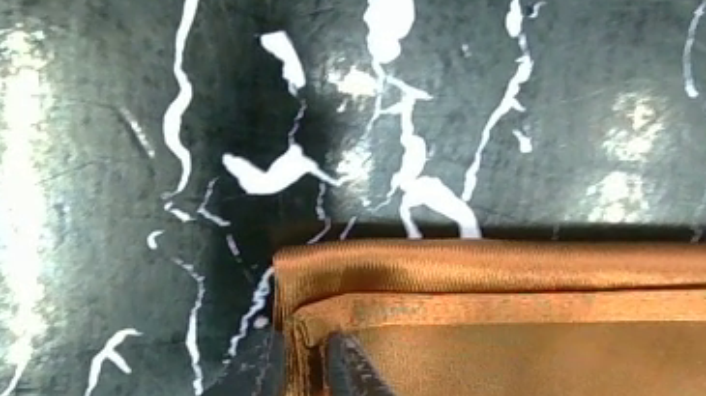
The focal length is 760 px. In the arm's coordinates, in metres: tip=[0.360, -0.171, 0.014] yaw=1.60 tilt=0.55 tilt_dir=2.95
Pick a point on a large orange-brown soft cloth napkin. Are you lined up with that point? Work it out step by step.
Large orange-brown soft cloth napkin: pixel (573, 362)
Where the gripper would land: (310, 350)
Error right in the picture ~ 0.055 m
Error up in the picture ~ -0.005 m
Picture right, in the arm's axes = (cos(yaw), sin(yaw)) = (cos(1.60), sin(1.60)) = (-0.029, 1.000)
Picture up, in the arm's axes = (-sin(yaw), cos(yaw)) = (-1.000, -0.029)
Move = error right * picture right + error up * picture up = 0.055 * (-0.029, 1.000) + (-0.005) * (-1.000, -0.029) = (0.003, 0.055) m
Goal = tip + move = (0.360, -0.171) + (0.003, 0.055) = (0.363, -0.116) m
Distance to move = sqrt(0.003**2 + 0.055**2) = 0.055 m
Lined up (within 0.02 m)? 0.055 >= 0.02, so no
